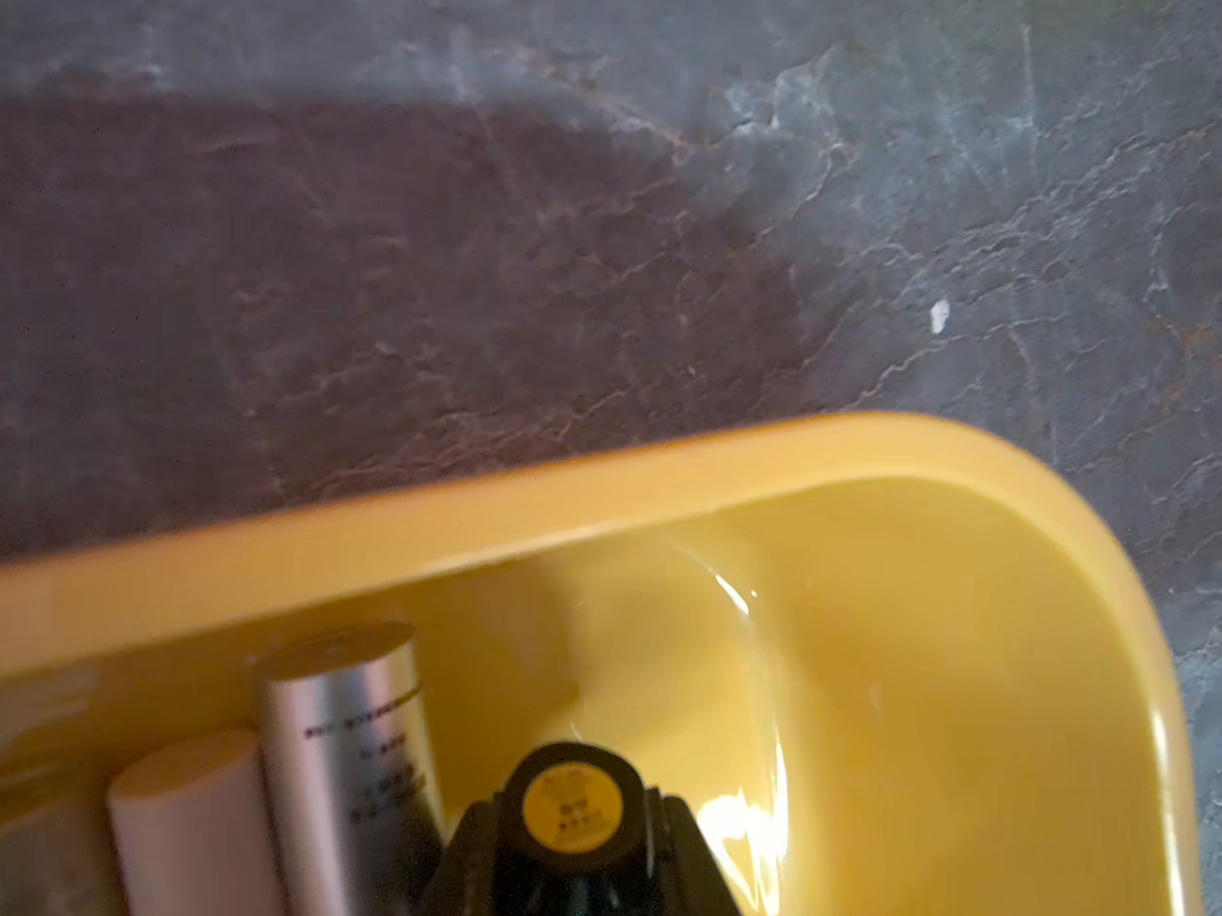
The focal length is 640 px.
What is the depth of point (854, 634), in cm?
10.9
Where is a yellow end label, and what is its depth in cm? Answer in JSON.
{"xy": [574, 803], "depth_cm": 8.1}
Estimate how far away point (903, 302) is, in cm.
14.4
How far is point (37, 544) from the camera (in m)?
0.091
